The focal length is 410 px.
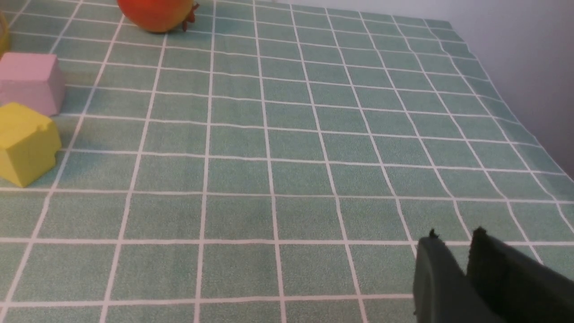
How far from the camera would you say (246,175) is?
30.6 cm

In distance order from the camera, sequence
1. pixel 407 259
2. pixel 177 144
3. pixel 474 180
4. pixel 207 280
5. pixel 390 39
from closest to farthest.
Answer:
pixel 207 280, pixel 407 259, pixel 177 144, pixel 474 180, pixel 390 39

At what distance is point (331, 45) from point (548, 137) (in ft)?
1.431

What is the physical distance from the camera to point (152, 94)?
1.168 ft

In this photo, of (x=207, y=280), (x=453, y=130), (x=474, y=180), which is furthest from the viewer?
(x=453, y=130)

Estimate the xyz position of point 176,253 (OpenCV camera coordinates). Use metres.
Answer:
(-0.073, 0.052, 0.248)

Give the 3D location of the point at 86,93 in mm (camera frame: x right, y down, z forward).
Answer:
(-175, -63, 342)

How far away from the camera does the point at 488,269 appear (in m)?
0.096

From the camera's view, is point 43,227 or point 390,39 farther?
point 390,39

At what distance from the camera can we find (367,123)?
0.380 m

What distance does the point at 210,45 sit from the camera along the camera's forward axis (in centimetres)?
43.1

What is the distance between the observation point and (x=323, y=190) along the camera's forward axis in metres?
0.308

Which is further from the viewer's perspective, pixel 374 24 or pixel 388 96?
pixel 374 24

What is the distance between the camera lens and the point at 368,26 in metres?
0.530

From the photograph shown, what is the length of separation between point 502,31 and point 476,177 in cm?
33.8

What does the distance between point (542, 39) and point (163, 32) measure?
51.4cm

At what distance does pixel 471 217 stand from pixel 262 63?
25.2 centimetres

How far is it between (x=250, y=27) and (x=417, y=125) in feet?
0.746

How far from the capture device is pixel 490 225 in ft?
1.021

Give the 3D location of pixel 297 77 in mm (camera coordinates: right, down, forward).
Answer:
(2, -93, 416)

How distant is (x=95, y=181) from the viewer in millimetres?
277

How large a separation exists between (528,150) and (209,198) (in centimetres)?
30.4

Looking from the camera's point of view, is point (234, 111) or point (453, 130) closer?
point (234, 111)
